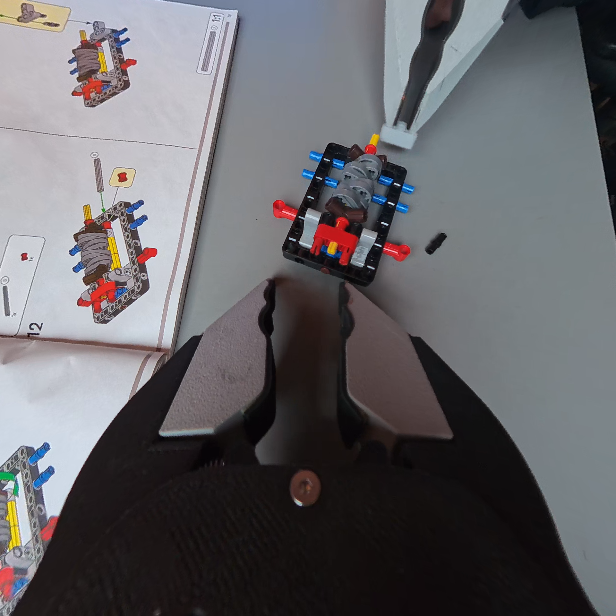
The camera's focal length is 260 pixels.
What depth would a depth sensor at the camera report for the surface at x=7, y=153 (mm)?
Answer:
158
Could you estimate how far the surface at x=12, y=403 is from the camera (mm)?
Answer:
116
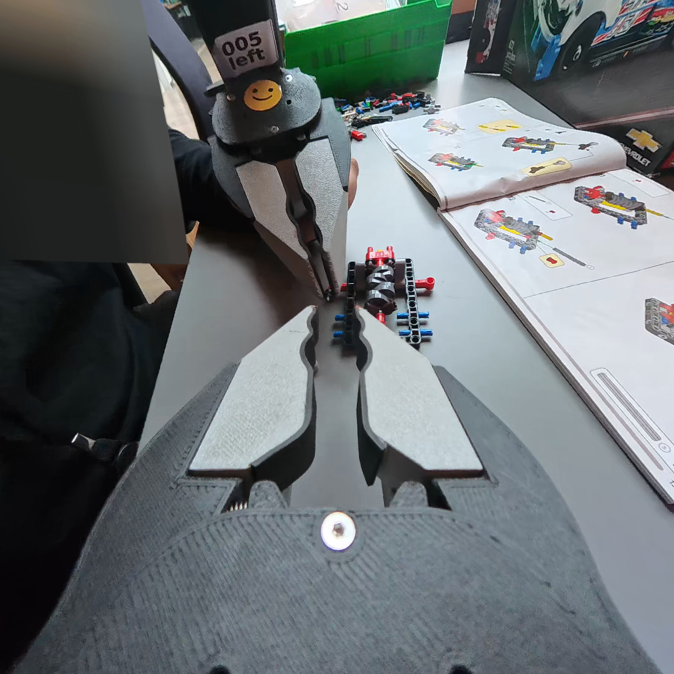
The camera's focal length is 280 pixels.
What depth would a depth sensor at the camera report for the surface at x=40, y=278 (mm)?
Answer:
234
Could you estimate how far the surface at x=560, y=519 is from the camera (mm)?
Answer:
55
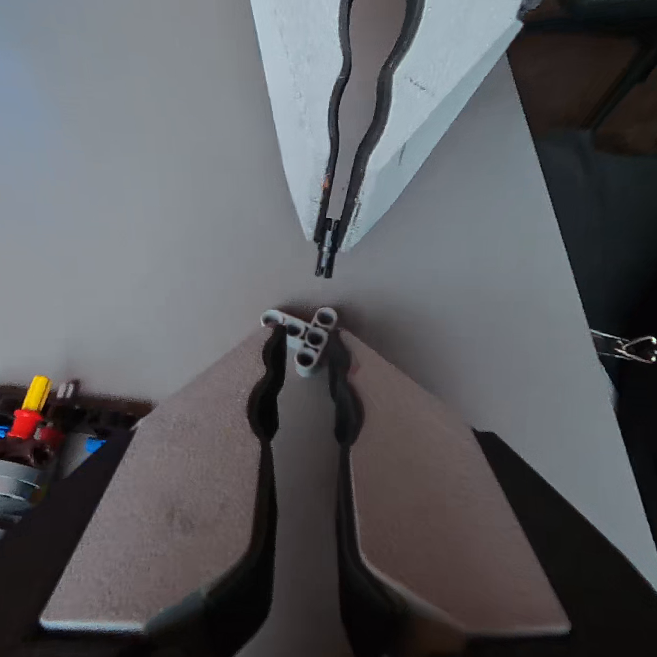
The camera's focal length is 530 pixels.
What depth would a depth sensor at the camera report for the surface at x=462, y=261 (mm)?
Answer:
196
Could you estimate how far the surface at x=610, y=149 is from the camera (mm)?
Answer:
1076
